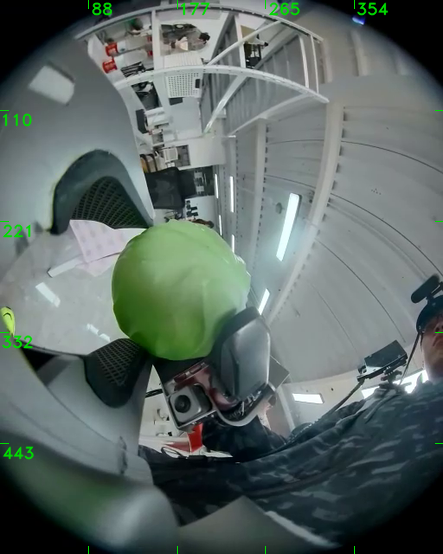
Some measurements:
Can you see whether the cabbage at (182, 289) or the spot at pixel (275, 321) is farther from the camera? spot at pixel (275, 321)
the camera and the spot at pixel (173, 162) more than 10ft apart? yes
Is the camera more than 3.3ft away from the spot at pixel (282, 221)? yes
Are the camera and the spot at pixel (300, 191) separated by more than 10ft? no
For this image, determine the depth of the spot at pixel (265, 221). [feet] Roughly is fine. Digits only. 10
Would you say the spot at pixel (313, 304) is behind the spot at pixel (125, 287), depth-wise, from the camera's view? yes
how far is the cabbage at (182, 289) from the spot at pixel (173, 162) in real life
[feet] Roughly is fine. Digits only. 21
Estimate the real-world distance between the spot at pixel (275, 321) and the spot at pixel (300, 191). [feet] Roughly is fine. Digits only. 11
